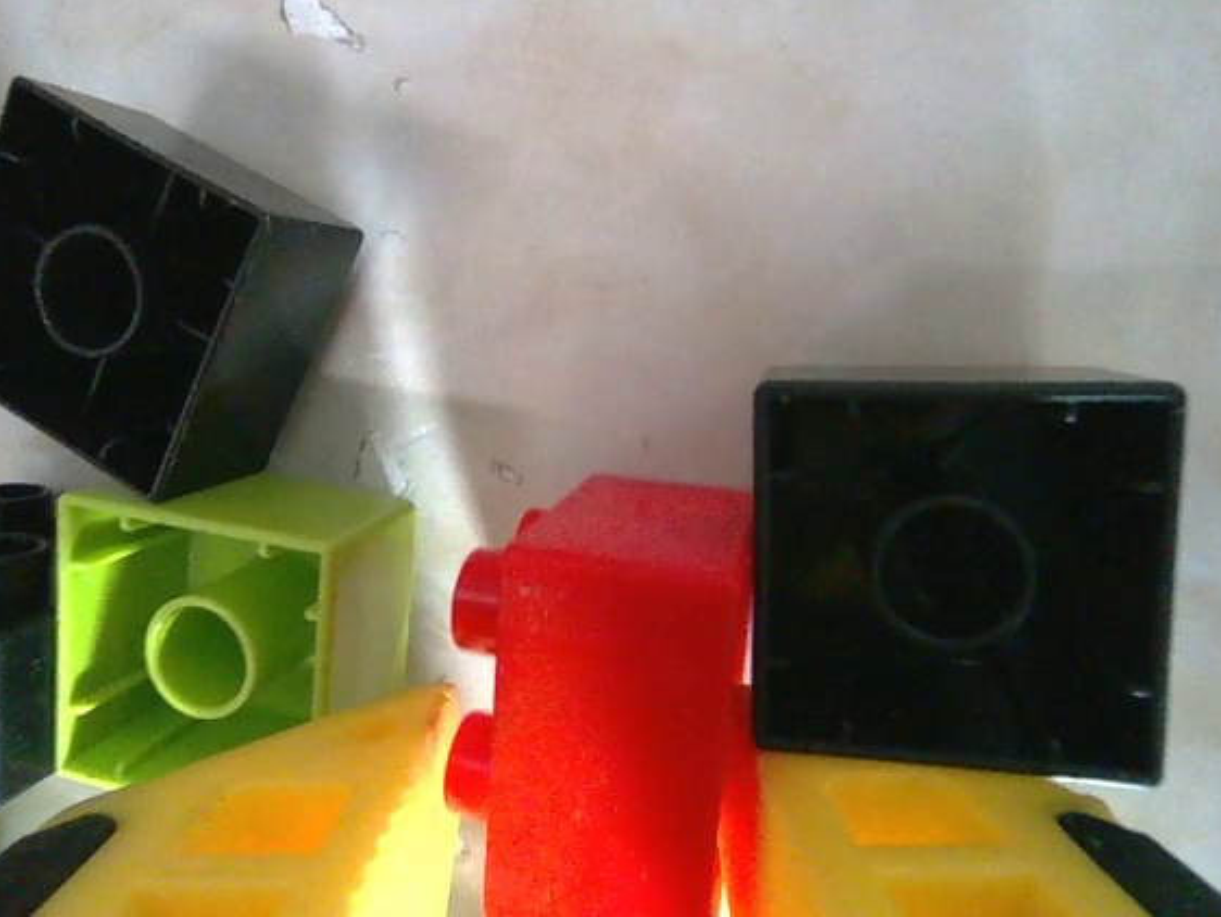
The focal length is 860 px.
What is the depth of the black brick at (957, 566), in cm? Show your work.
Physical size ≈ 3.2 cm
Edges: (756, 554), (1173, 580)
Size in the image = sqrt((1173 - 756)^2 + (580 - 554)^2) = 418 px
Distance = focal length * physical size / size in the image = 860 * 3.2 / 418 = 6.6 cm
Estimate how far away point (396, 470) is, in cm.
10.4
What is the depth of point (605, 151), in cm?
9.3
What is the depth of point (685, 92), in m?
0.091
